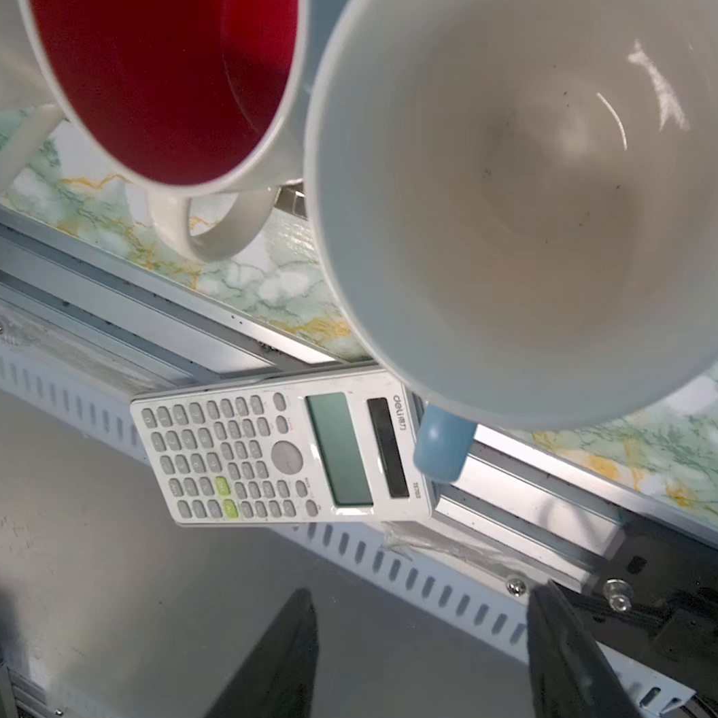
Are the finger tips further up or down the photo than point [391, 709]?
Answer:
up
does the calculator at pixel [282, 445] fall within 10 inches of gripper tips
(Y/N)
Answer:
Y
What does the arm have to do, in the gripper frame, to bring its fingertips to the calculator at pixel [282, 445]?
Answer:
left 2.5 inches, down 2.1 inches, forward 4.8 inches
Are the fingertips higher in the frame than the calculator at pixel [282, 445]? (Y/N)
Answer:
N
